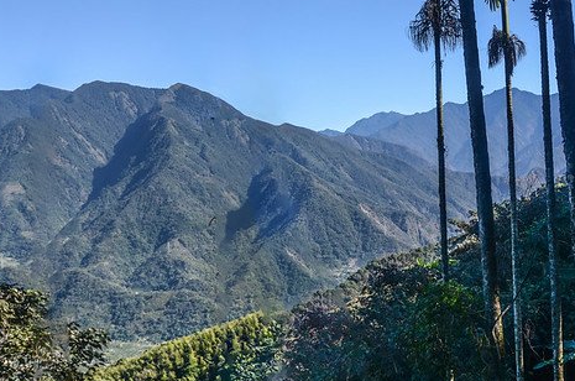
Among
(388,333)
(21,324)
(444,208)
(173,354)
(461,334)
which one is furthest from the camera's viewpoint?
(173,354)

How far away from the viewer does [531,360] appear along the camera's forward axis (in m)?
10.6

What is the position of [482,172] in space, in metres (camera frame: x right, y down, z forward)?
(2.95, -0.26, 8.81)

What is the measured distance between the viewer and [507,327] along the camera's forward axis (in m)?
10.6

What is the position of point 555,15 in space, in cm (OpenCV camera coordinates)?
(265, -172, 588)

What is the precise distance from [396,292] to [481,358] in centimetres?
597

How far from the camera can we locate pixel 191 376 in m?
30.0

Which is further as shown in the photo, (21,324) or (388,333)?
(388,333)

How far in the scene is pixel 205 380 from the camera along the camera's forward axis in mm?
32219

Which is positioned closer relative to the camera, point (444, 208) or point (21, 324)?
point (21, 324)

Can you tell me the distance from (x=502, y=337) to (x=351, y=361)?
145 inches

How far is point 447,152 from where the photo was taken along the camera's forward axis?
41.1 feet

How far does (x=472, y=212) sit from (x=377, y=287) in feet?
33.5

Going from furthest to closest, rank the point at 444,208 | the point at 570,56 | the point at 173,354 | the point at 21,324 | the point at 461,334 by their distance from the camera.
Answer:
the point at 173,354 > the point at 444,208 > the point at 21,324 > the point at 461,334 > the point at 570,56

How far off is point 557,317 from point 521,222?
1219cm

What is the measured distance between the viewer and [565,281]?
11.0 m

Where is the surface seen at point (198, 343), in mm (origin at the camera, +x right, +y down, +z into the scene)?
(-5143, 8847, 32847)

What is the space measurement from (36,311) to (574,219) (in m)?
7.37

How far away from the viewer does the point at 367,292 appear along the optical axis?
15808 mm

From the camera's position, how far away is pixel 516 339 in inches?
325

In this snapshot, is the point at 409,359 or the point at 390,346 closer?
the point at 409,359

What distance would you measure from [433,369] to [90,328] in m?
5.47

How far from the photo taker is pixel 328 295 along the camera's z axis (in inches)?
1135
